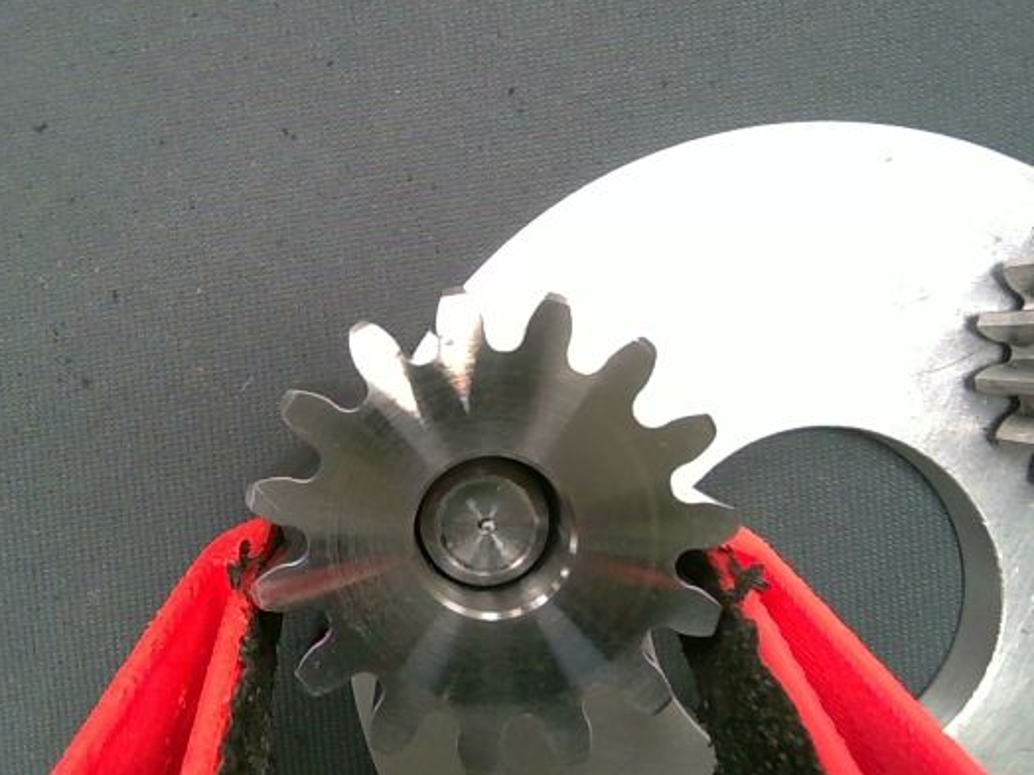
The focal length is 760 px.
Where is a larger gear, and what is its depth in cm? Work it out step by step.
Location: (490, 543)
Opposite edges: (289, 544), (730, 516)
Size in the image = √((730 - 289)² + (544 - 516)²) = 442 px
Physical size ≈ 4.5 cm
Distance = focal length · physical size / size in the image = 760 · 4.5 / 442 = 7.7 cm
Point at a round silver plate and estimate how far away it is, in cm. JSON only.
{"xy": [798, 275], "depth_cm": 10.7}
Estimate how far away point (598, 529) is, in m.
0.076
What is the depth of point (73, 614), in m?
0.113
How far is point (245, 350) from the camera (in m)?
0.114
